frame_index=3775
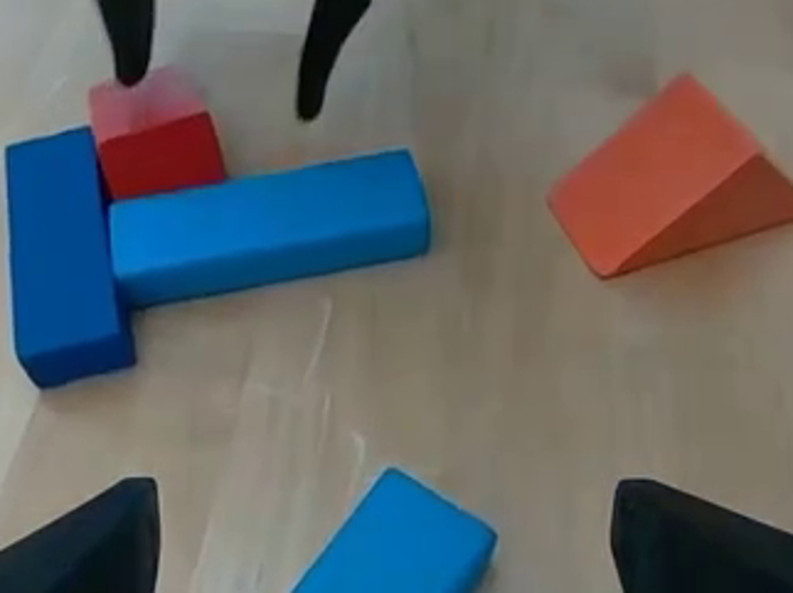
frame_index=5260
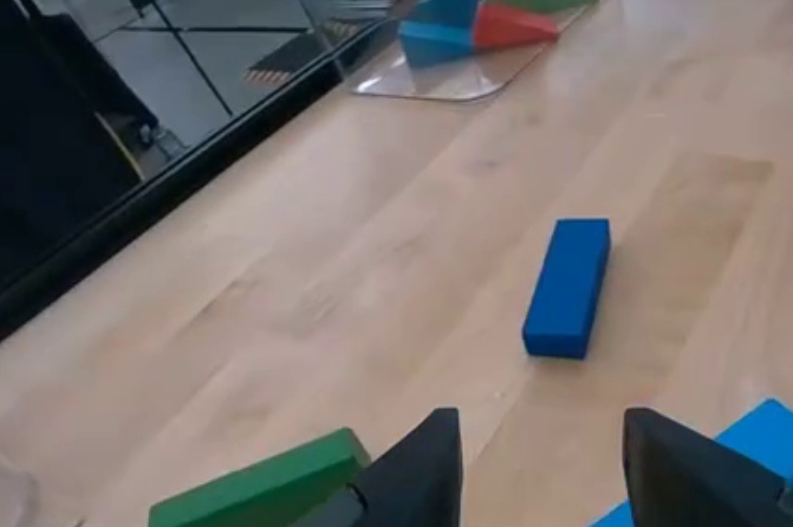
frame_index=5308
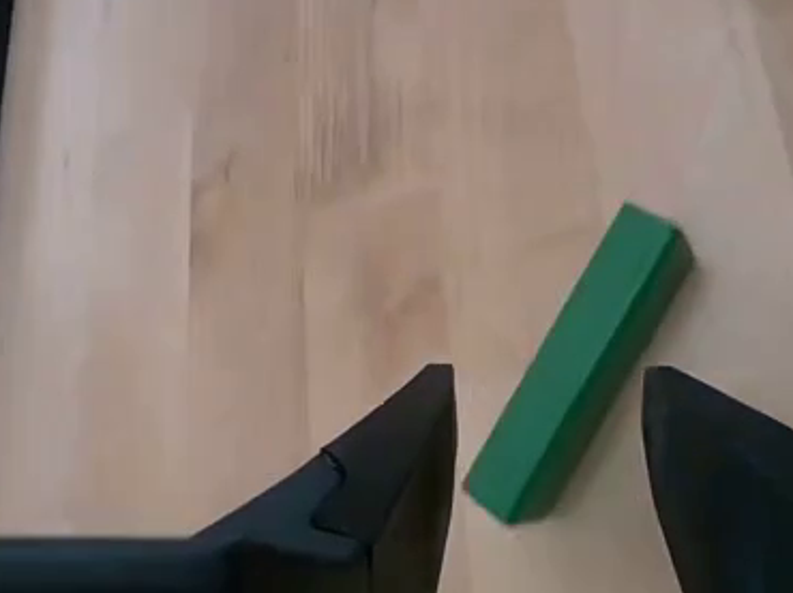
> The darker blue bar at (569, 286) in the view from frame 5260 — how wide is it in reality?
About 27 mm.
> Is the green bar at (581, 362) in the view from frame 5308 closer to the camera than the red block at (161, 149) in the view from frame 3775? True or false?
True.
